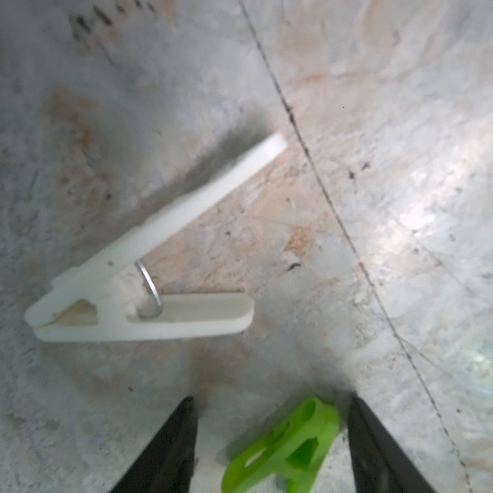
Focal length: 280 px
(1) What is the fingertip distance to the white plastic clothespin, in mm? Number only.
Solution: 65
